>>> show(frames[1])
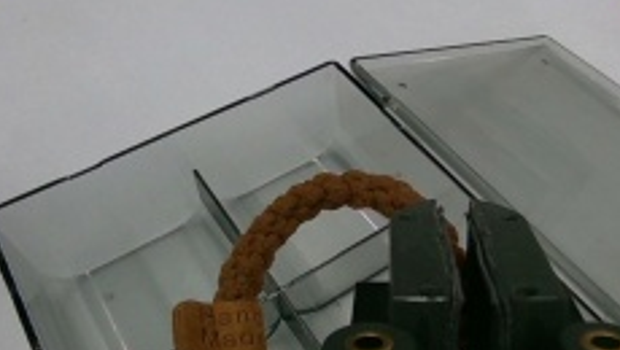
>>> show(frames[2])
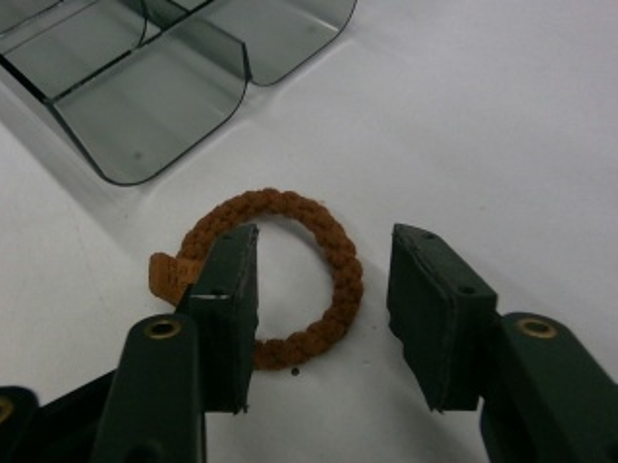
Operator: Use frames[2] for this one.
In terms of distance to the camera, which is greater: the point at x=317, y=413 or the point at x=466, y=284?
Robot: The more distant is the point at x=317, y=413.
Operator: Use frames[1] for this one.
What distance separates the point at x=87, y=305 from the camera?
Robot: The camera is 21.1 cm from the point at x=87, y=305.
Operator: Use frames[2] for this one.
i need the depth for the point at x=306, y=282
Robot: About 11.8 cm from the camera.
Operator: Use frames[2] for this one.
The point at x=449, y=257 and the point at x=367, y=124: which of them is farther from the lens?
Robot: I think the point at x=367, y=124.
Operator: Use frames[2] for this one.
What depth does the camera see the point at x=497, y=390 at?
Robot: About 6.8 cm.
